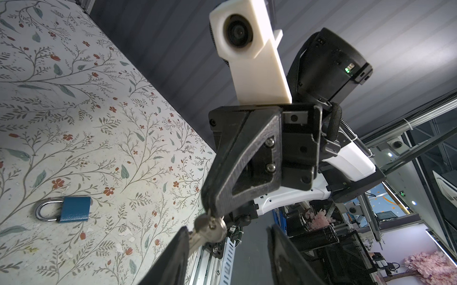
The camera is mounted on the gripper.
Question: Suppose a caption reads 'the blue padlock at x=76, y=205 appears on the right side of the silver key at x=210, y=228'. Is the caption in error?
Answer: yes

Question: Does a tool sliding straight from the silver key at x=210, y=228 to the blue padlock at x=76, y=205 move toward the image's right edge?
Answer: no

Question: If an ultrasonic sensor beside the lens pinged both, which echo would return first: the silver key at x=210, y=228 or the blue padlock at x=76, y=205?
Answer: the silver key

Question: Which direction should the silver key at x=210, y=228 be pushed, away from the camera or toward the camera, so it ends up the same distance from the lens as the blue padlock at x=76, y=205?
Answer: away from the camera

